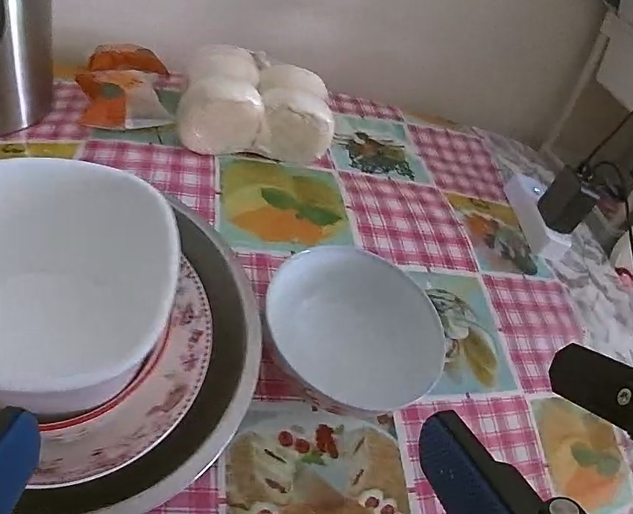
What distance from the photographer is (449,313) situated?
0.374 metres

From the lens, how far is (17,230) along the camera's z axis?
176 millimetres

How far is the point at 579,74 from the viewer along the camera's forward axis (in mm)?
665

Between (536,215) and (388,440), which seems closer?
(388,440)

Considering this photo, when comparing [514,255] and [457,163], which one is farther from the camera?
[457,163]

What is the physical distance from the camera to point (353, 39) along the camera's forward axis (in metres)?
0.577

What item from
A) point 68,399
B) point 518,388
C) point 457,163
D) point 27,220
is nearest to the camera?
point 68,399

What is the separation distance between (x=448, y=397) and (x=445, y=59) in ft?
1.656

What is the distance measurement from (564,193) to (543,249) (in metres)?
0.068

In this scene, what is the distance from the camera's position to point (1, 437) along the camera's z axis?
2.92 inches

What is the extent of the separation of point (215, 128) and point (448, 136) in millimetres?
342

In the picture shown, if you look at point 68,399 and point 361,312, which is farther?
point 361,312

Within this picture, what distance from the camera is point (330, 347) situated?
0.936ft

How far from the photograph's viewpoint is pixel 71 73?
0.466 metres

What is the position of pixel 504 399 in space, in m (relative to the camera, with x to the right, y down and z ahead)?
(0.154, 0.109, 0.332)

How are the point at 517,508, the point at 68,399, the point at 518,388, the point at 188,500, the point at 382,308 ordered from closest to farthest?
the point at 517,508 < the point at 68,399 < the point at 188,500 < the point at 382,308 < the point at 518,388

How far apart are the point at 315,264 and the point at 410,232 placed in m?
0.158

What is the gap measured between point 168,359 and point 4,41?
0.323 metres

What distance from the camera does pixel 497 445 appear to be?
0.985 feet

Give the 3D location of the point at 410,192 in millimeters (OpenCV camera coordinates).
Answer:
(100, -67, 474)

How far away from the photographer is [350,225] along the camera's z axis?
404 mm

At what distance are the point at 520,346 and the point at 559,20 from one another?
0.543m

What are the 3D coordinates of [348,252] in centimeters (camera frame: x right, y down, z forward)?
(2.1, -0.3, 30.5)
